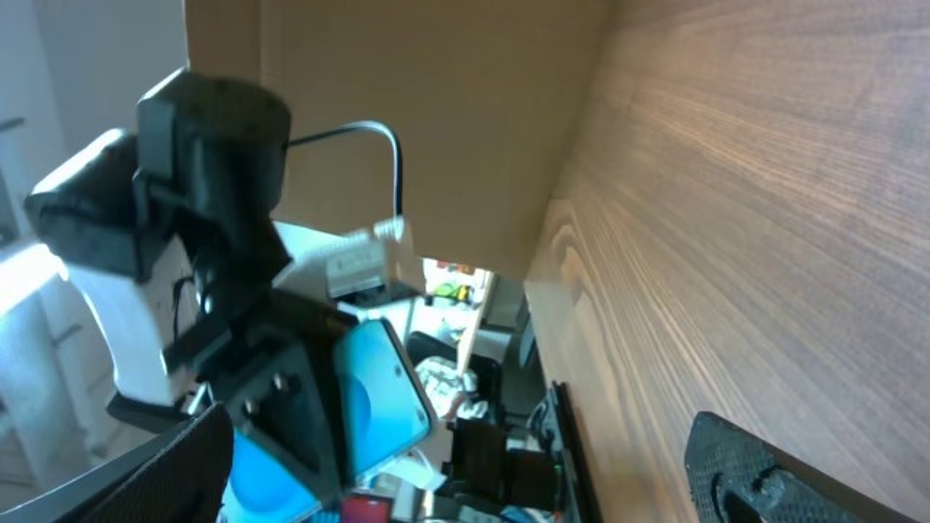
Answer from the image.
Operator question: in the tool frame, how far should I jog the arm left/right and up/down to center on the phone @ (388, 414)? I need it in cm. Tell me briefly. It's 3.5 centimetres left and 8.9 centimetres down.
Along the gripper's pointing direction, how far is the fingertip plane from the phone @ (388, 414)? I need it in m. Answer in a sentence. The approach depth from the fingertips to the phone @ (388, 414) is about 0.101 metres.
